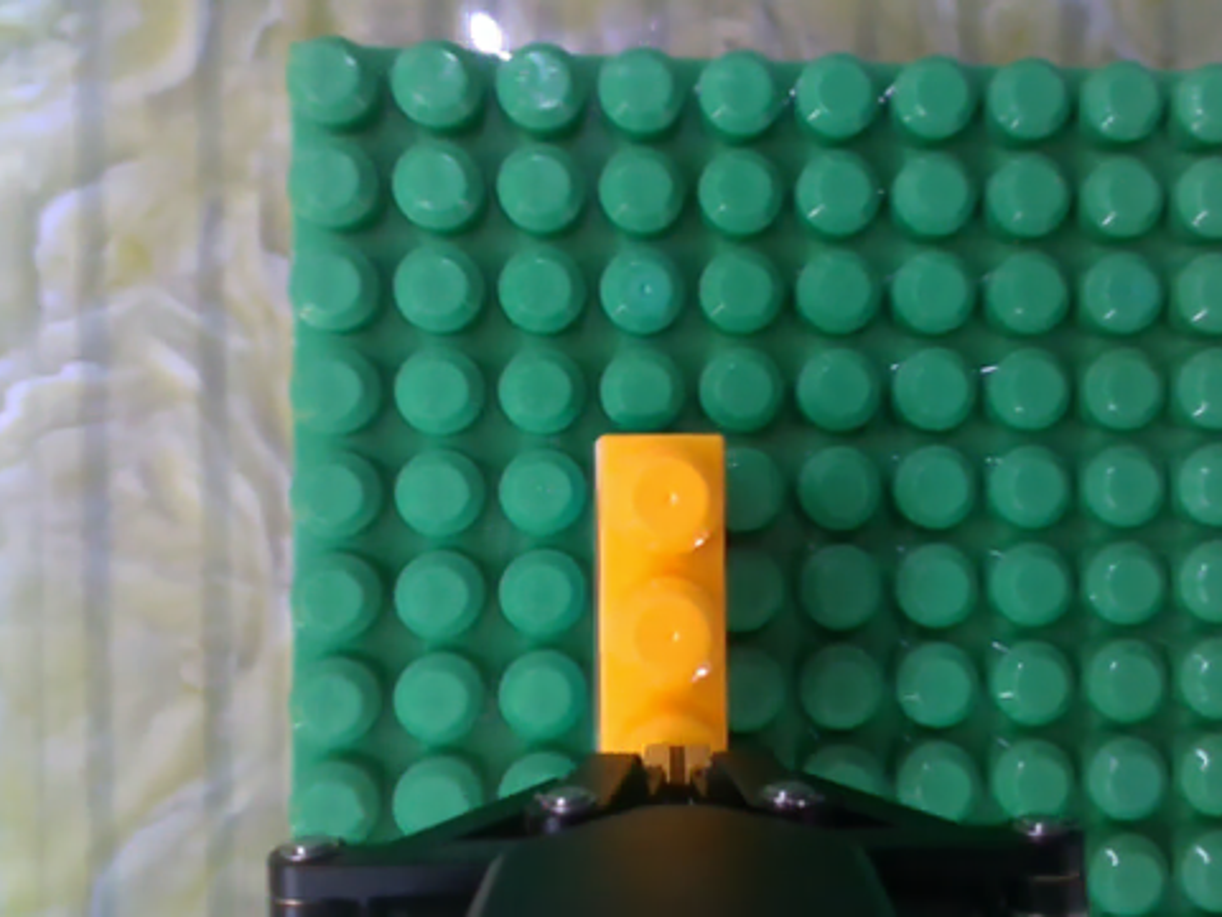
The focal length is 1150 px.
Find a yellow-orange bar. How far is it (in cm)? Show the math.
Pixel: (660, 472)
Edges: (599, 595), (723, 593)
Apparent size = √((723 - 599)² + (595 - 593)²) = 124 px
Actual size ≈ 3.1 cm
Distance = focal length × actual size / apparent size = 1150 × 3.1 / 124 = 28.8 cm
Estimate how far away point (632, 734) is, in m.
0.274
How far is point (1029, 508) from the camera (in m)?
0.372
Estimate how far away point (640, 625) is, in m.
0.267
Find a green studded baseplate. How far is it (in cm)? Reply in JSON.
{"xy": [1024, 291], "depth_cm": 37.3}
